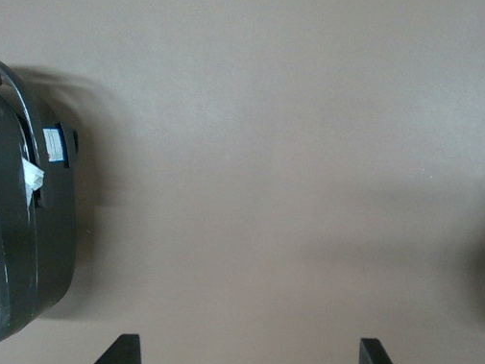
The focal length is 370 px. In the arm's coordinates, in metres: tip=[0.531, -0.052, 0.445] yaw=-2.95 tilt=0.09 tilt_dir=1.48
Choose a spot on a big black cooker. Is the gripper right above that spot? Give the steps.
Big black cooker: pixel (2, 243)
Where the gripper would land: (274, 208)
Gap right in the picture ≈ -0.319 m
Gap up in the picture ≈ -0.008 m
Picture right, in the arm's axes = (cos(yaw), sin(yaw)) = (cos(-2.95), sin(-2.95)) = (-0.982, -0.190)
Picture up, in the arm's axes = (-sin(yaw), cos(yaw)) = (0.190, -0.982)
Move = gap right · picture right + gap up · picture up = -0.319 · (-0.982, -0.190) + (-0.008) · (0.190, -0.982) = (0.312, 0.068) m
Target = tip + move = (0.531, -0.052) + (0.312, 0.068) = (0.843, 0.016) m
Length of the move = √(0.312² + 0.068²) = 0.319 m
Lined up (within 0.02 m)? 0.319 ≥ 0.02, so no
